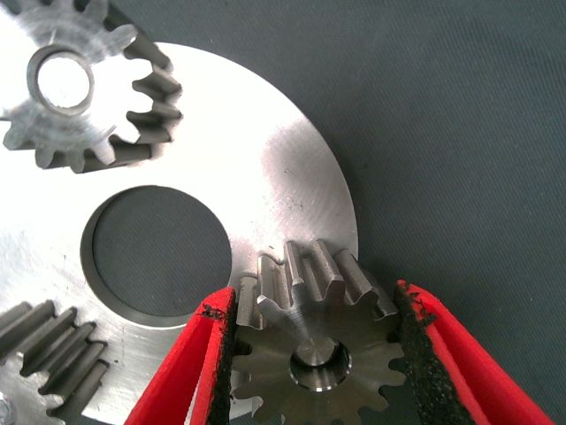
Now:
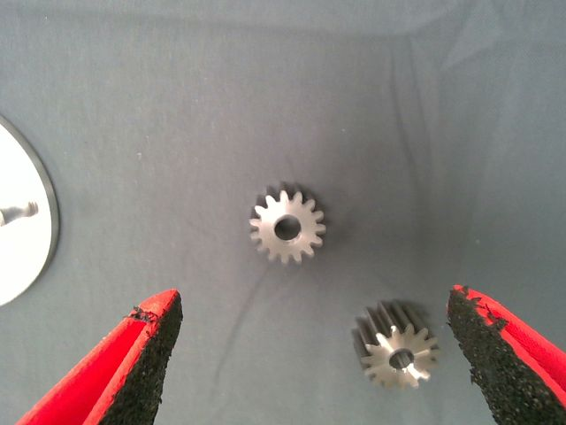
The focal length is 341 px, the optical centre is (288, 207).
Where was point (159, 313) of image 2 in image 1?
on the gripper
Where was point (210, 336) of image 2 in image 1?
out of view
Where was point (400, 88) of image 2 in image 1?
out of view
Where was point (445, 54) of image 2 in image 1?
out of view
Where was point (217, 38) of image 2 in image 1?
out of view
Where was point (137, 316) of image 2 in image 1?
on the gripper
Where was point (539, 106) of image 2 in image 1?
out of view
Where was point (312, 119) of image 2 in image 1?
out of view
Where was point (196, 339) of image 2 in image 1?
out of view
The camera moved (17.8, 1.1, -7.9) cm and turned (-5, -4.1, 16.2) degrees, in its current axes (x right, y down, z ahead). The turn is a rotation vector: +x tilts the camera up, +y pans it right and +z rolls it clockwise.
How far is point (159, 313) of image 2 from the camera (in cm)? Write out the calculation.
Same point in image 1: it moves with the camera, so can't triangulate
Depth by eye: about 8.1 cm
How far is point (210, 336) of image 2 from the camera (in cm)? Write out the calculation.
Same point in image 1: out of view, so can't triangulate
Depth by eye: about 23.3 cm
